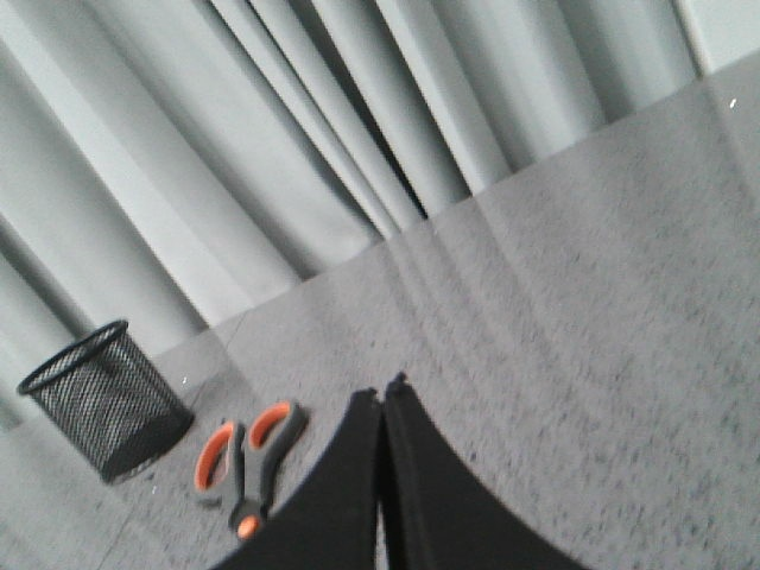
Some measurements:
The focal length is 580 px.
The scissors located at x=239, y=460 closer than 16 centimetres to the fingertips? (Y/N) N
